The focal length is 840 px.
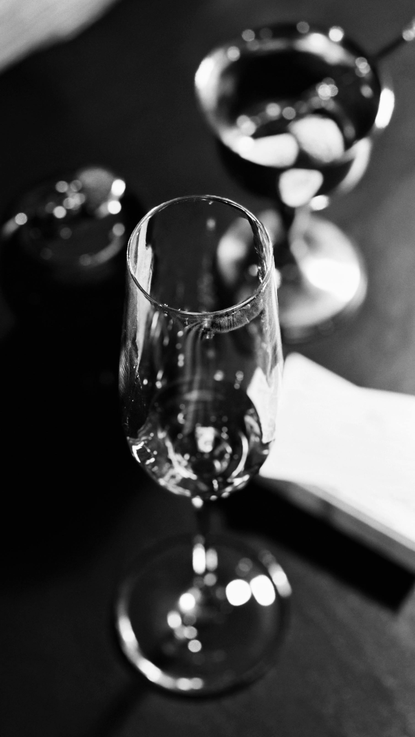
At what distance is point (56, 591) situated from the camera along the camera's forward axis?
0.51 meters

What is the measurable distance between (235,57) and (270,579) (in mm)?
344

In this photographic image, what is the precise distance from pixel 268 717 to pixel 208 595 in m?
0.09

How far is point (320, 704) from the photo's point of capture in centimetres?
47

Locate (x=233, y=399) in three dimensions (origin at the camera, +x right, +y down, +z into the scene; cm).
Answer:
(1, 2, 44)

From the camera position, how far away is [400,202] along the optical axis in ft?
2.09

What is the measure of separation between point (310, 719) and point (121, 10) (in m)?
0.60

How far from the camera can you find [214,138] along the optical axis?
53 cm

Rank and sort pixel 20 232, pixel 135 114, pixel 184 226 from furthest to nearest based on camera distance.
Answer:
1. pixel 135 114
2. pixel 20 232
3. pixel 184 226

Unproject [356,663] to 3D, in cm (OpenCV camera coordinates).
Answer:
(9, 17, 48)

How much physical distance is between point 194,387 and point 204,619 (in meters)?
0.17

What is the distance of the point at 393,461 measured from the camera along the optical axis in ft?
1.68

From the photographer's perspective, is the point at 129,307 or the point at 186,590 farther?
the point at 186,590

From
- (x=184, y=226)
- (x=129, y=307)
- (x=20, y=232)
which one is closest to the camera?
(x=129, y=307)

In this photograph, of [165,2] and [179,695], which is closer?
[179,695]

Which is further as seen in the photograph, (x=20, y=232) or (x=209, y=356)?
(x=20, y=232)

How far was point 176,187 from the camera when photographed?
2.12ft

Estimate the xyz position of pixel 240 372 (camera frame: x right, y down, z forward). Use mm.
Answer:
(17, 2, 427)

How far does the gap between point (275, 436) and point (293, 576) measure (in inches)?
5.3

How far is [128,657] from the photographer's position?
49 cm

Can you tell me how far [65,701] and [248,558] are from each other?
14 centimetres

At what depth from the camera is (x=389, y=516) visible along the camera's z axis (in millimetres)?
492

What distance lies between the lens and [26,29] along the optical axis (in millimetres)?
889
